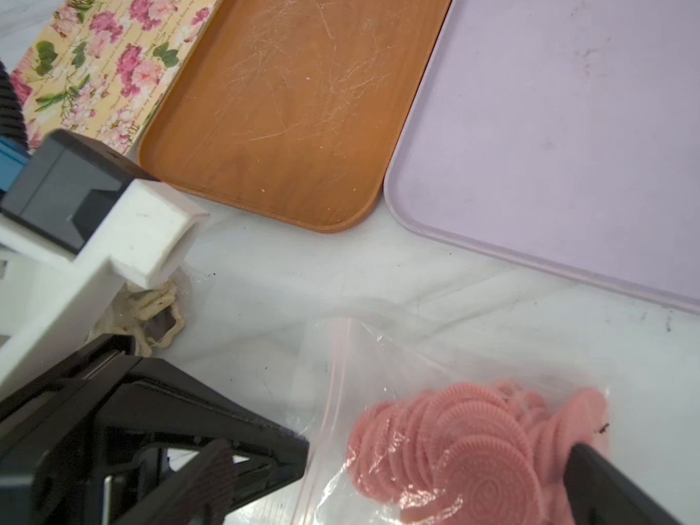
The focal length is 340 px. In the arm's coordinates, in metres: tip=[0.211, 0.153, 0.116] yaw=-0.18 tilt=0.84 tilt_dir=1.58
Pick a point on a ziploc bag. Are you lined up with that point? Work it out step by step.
Ziploc bag: at (408, 482)
Going straight down, the gripper lands at: (440, 439)
Error right in the picture ≈ -0.009 m
Error up in the picture ≈ -0.013 m
Picture right, in the arm's axes = (cos(yaw), sin(yaw)) = (cos(-0.18), sin(-0.18)) = (0.984, -0.179)
Picture up, in the arm's axes = (-sin(yaw), cos(yaw)) = (0.179, 0.984)
Move = error right · picture right + error up · picture up = -0.009 · (0.984, -0.179) + (-0.013) · (0.179, 0.984) = (-0.011, -0.011) m
Goal = tip + move = (0.211, 0.153) + (-0.011, -0.011) = (0.200, 0.142) m
Distance to move = √((-0.011)² + (-0.011)²) = 0.016 m
Lined up (within 0.02 m)? 0.016 < 0.02, so yes
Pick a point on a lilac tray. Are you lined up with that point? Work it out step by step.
Lilac tray: at (600, 149)
Going straight down, the gripper lands at: (440, 439)
Error right in the picture ≈ 0.109 m
Error up in the picture ≈ 0.159 m
Picture right, in the arm's axes = (cos(yaw), sin(yaw)) = (cos(-0.18), sin(-0.18)) = (0.984, -0.179)
Picture up, in the arm's axes = (-sin(yaw), cos(yaw)) = (0.179, 0.984)
Move = error right · picture right + error up · picture up = 0.109 · (0.984, -0.179) + 0.159 · (0.179, 0.984) = (0.136, 0.137) m
Goal = tip + move = (0.211, 0.153) + (0.136, 0.137) = (0.347, 0.290) m
Distance to move = √(0.136² + 0.137²) = 0.193 m
Lined up (within 0.02 m)? 0.193 ≥ 0.02, so no
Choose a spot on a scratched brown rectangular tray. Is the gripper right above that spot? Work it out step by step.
Scratched brown rectangular tray: at (272, 134)
Going straight down, the gripper lands at: (440, 439)
Error right in the picture ≈ -0.127 m
Error up in the picture ≈ 0.210 m
Picture right, in the arm's axes = (cos(yaw), sin(yaw)) = (cos(-0.18), sin(-0.18)) = (0.984, -0.179)
Picture up, in the arm's axes = (-sin(yaw), cos(yaw)) = (0.179, 0.984)
Move = error right · picture right + error up · picture up = -0.127 · (0.984, -0.179) + 0.210 · (0.179, 0.984) = (-0.087, 0.229) m
Goal = tip + move = (0.211, 0.153) + (-0.087, 0.229) = (0.124, 0.382) m
Distance to move = √((-0.087)² + 0.229²) = 0.245 m
Lined up (within 0.02 m)? 0.245 ≥ 0.02, so no
